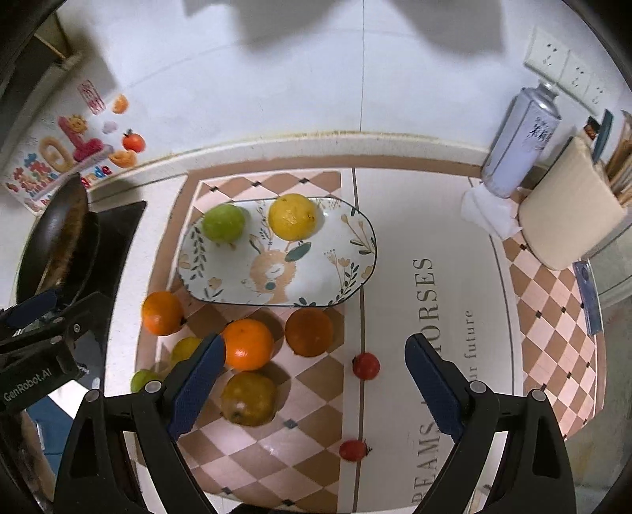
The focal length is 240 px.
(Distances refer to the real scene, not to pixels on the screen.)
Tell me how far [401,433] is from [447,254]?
9.77 inches

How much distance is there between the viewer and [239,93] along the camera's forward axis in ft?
0.96

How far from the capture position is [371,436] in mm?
233

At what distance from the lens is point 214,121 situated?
341 millimetres

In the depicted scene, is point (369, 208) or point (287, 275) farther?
point (369, 208)

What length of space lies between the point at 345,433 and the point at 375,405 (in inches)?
1.95

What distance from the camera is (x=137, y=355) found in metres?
0.29

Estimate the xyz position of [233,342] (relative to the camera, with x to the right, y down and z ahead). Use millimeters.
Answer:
(-86, 79, 245)

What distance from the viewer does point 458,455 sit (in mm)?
41

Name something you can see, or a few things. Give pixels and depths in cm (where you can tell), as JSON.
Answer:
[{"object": "beige container", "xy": [569, 222]}, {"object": "yellow lemon", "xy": [292, 216], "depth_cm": 28.5}, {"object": "brownish pear", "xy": [248, 398], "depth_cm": 21.3}, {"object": "spray can", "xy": [521, 146]}, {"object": "green apple", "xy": [223, 222], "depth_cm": 30.6}, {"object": "oval patterned plate", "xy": [340, 277], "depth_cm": 30.6}]

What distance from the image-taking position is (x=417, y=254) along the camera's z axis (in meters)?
0.32

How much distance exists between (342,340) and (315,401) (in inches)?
3.19

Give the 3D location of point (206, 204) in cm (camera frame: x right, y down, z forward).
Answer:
(-18.9, -11.2, 39.0)

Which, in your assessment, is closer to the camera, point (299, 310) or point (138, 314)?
point (299, 310)

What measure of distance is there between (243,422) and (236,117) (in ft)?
1.43

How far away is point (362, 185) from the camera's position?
0.38m

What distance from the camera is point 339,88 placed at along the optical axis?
11.51 inches

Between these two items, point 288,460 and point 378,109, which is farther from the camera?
point 378,109
